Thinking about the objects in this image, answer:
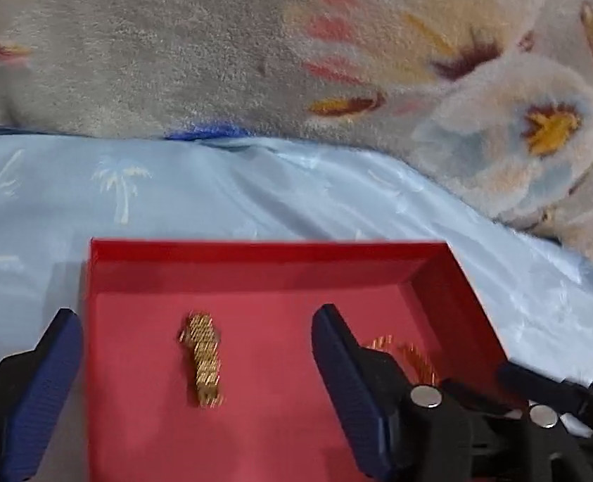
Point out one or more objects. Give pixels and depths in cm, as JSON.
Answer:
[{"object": "red tray", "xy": [265, 258], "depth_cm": 25.5}]

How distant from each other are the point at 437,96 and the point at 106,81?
250 mm

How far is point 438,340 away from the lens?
1.002ft

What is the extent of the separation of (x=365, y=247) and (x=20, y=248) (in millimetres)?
215

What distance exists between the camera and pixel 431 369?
0.29 metres

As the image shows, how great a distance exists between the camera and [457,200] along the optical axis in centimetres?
38.1

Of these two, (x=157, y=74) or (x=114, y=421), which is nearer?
(x=114, y=421)

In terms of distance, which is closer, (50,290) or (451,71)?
(50,290)

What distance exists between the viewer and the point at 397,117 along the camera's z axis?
32.6cm

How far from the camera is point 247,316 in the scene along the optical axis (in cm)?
26.4

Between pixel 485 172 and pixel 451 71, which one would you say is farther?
pixel 485 172

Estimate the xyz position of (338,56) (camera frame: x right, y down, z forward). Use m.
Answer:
(0.033, -0.125, 0.280)

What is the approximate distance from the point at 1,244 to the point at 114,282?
0.244 feet

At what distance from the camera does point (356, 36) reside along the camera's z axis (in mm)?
266

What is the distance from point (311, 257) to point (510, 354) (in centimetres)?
21.0

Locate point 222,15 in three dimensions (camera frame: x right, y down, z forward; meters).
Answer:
(-0.042, -0.145, 0.248)

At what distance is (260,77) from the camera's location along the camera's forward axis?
29.2cm

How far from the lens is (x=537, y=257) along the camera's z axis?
1.359 feet
